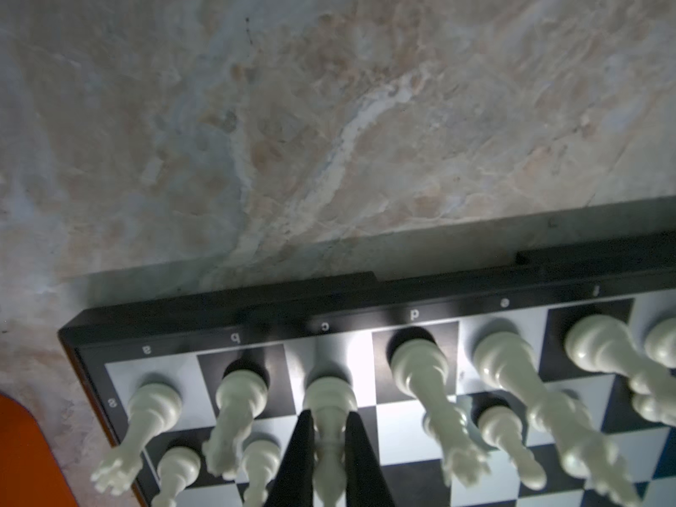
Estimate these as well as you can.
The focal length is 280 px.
Query: What is the depth value of the spot at (153, 80) in centimetres?
Result: ~8.8 centimetres
Query: What is the depth value of the spot at (523, 108) in centimetres?
Result: ~10.0 centimetres
Query: What is the depth value of the spot at (660, 444) in centimetres?
Result: ~13.1 centimetres
Query: What is the depth value of the spot at (513, 26) in centimetres?
Result: ~9.3 centimetres
Query: What is the depth value of the spot at (465, 365) in centimetres?
Result: ~10.9 centimetres
